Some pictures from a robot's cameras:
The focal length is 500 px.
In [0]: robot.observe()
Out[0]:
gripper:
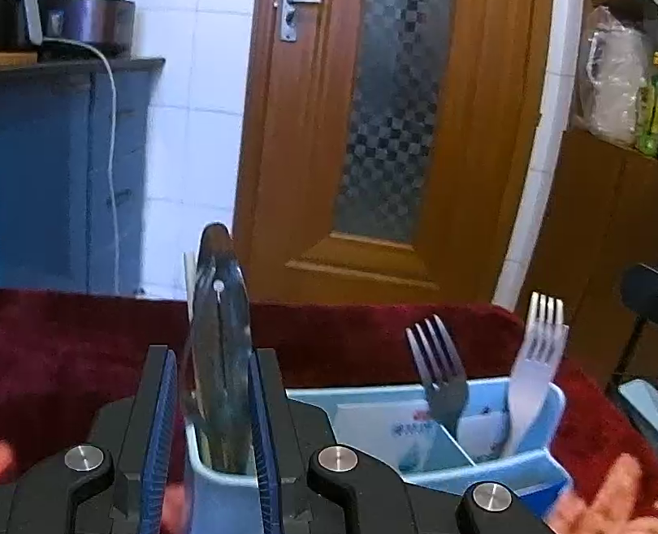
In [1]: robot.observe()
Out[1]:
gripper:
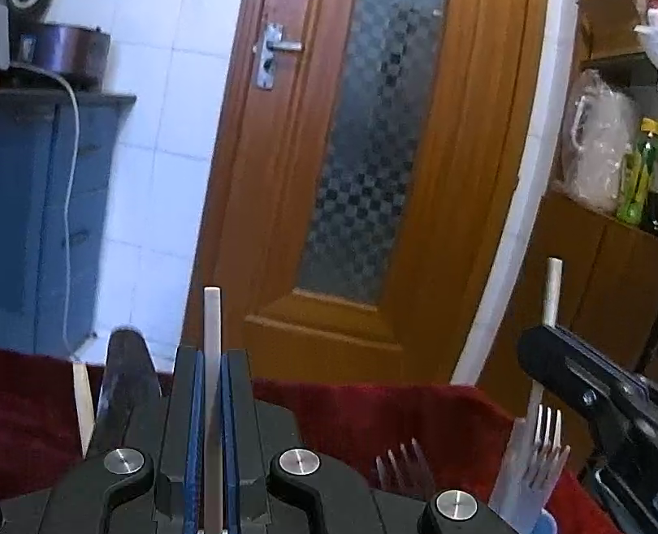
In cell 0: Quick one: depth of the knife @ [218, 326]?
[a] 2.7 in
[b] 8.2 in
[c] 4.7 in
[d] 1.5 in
[c]

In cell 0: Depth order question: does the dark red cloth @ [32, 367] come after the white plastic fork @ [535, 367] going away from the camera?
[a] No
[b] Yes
[b]

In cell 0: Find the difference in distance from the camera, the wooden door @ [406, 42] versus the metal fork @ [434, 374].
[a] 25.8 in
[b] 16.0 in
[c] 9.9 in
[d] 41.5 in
[d]

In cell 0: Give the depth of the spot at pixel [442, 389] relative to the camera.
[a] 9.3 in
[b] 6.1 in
[a]

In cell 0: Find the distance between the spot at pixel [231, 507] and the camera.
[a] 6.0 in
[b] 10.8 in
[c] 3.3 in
[a]

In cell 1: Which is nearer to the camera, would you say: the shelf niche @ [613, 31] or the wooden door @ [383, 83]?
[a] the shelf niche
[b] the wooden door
[a]

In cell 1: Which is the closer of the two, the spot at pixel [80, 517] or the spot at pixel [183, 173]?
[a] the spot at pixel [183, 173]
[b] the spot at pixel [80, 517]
[b]

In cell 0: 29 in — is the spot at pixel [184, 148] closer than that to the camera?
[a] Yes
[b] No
[b]

